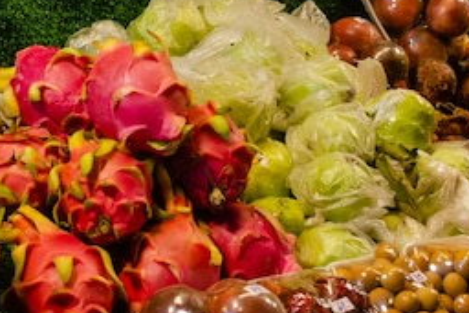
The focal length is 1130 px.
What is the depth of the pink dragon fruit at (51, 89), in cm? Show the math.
Edges: (53, 46), (53, 132)
True span ≈ 14.0 cm
Span in pixels = 132 - 46 = 86 px
Distance = focal length × true span / span in pixels = 1130 × 14.0 / 86 = 184.0 cm
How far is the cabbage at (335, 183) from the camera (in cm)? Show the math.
Edges: (291, 191), (392, 191)
True span ≈ 18.0 cm
Span in pixels = 392 - 291 = 101 px
Distance = focal length × true span / span in pixels = 1130 × 18.0 / 101 = 201.4 cm
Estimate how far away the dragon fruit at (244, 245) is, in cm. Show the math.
Edges: (236, 203), (266, 277)
True span ≈ 12.2 cm
Span in pixels = √((266 - 236)² + (277 - 203)²) = 80 px
Distance = focal length × true span / span in pixels = 1130 × 12.2 / 80 = 172.3 cm
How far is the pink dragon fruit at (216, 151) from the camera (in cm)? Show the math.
Edges: (231, 119), (193, 207)
True span ≈ 14.3 cm
Span in pixels = √((231 - 193)² + (207 - 119)²) = 96 px
Distance = focal length × true span / span in pixels = 1130 × 14.3 / 96 = 168.3 cm
